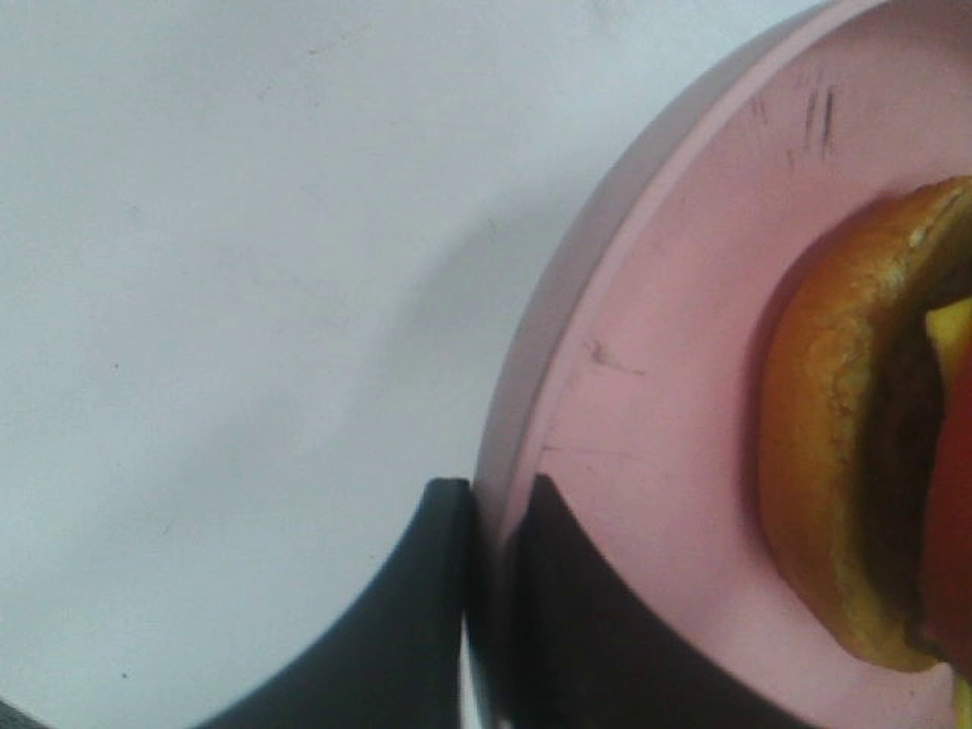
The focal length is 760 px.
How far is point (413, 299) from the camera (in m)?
0.272
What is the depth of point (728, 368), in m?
0.137
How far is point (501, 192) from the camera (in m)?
0.290
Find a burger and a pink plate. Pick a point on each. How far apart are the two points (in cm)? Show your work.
Burger: at (851, 441), depth ≈ 12.7 cm
Pink plate: at (638, 394), depth ≈ 12.7 cm
Gap in the image plane ≈ 3.6 cm
Depth gap = 12.7 - 12.7 = 0.0 cm
Straight-line distance = sqrt(gap in the image plane^2 + depth gap^2) = sqrt(3.6^2 + 0.0^2) = 3.6 cm
